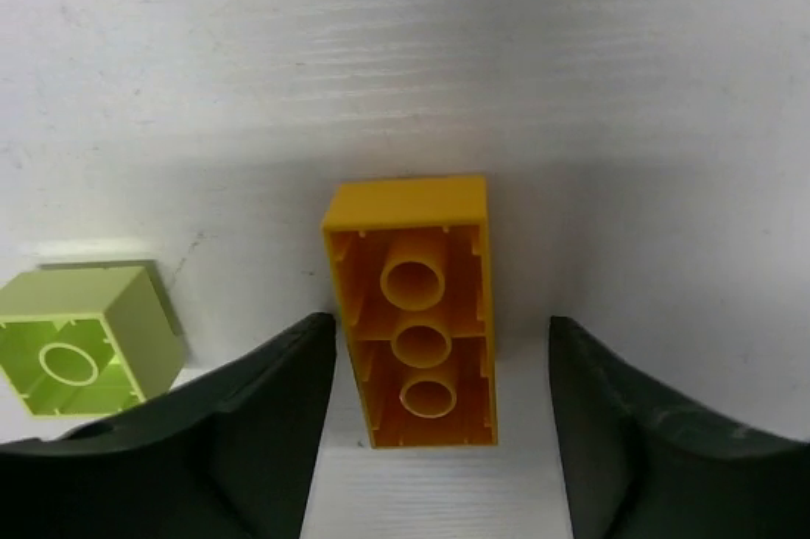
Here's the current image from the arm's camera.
Suppose the one-stud lime brick at column 90, row 345 and the yellow toy block at column 404, row 239 swapped spots. In the image, which side of the one-stud lime brick at column 90, row 345 would the yellow toy block at column 404, row 239 then be on: left or right?
Answer: Left
Which way would a fan aimed from the one-stud lime brick at column 90, row 345 at the yellow toy block at column 404, row 239 push the air, left or right as seen by the camera?
Answer: Right
